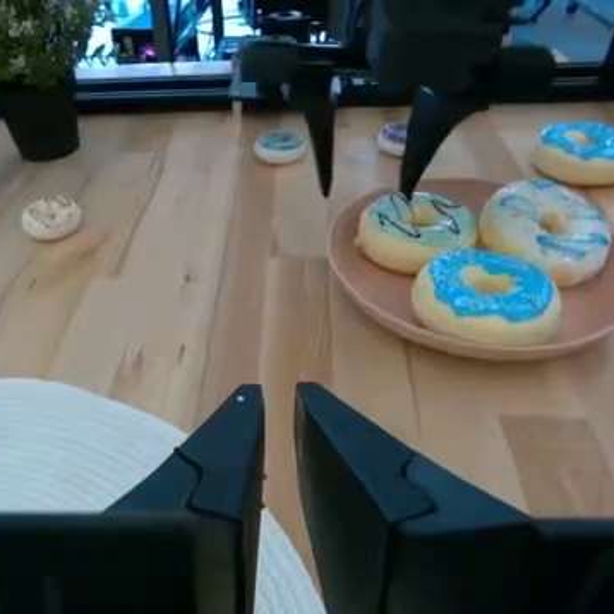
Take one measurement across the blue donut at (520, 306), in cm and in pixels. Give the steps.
True size ≈ 6.8 cm
Edge pixels: (431, 279), (556, 291)
Size in the image = √((556 - 431)² + (291 - 279)²) = 126 px
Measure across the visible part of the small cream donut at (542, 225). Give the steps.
True size ≈ 7.9 cm
Edge pixels: (490, 198), (604, 259)
Size in the image = √((604 - 490)² + (259 - 198)²) = 129 px
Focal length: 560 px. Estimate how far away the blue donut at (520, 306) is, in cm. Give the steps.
Distance from the camera = focal length · true size / size in the image = 560 · 6.8 / 126 = 30.2 cm
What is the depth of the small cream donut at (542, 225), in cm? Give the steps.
Distance from the camera = focal length · true size / size in the image = 560 · 7.9 / 129 = 34.3 cm
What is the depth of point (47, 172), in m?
0.562
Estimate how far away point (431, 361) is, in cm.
32.9
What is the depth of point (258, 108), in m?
0.641
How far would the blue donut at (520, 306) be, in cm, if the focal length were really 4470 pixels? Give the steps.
Distance from the camera = focal length · true size / size in the image = 4470 · 6.8 / 126 = 241.2 cm
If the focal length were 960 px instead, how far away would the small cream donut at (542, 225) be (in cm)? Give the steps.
Distance from the camera = focal length · true size / size in the image = 960 · 7.9 / 129 = 58.8 cm
